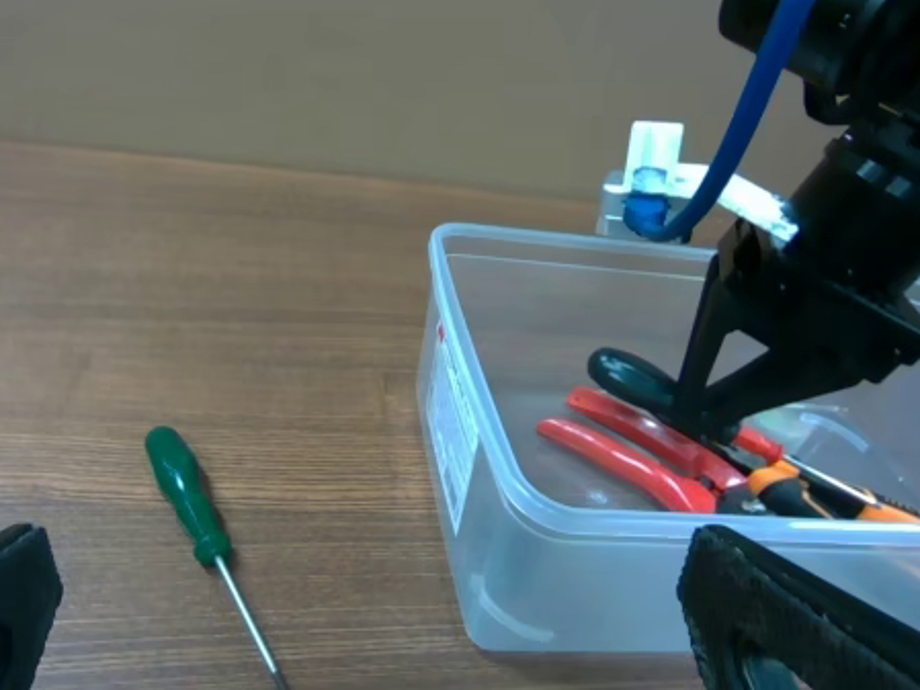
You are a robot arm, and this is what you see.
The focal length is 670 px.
Horizontally, the green screwdriver is offset from the gripper to the left.
For the fingertips to be even with the green screwdriver, the arm must advance 159 mm.
The container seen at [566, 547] lies roughly 135 mm from the fingertips.
